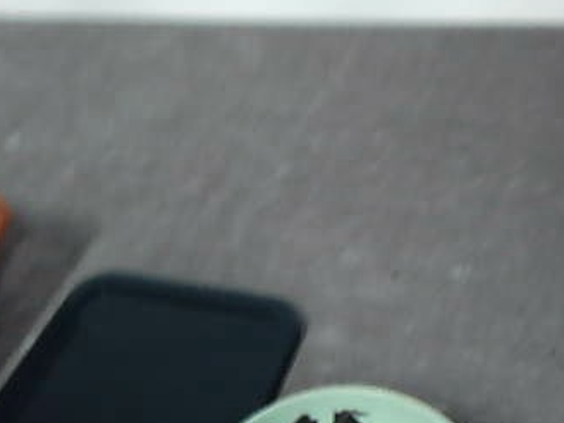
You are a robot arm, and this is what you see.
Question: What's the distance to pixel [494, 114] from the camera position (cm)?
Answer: 56.8 cm.

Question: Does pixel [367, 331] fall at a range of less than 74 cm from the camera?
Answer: Yes.

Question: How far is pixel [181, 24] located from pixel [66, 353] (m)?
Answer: 0.396 m.

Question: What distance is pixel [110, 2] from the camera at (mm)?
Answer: 804 mm.

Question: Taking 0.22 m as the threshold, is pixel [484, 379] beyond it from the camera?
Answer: Yes.

